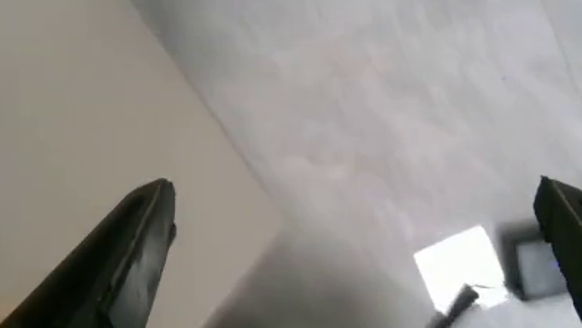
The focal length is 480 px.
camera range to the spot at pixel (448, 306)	66.8 cm
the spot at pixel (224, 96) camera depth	70.2 cm
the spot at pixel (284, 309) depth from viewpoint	70.3 cm
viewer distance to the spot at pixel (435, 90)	65.3 cm
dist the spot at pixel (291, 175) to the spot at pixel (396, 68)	20.7 cm
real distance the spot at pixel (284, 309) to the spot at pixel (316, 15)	42.1 cm
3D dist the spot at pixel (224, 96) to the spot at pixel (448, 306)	44.1 cm
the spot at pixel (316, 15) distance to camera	67.4 cm
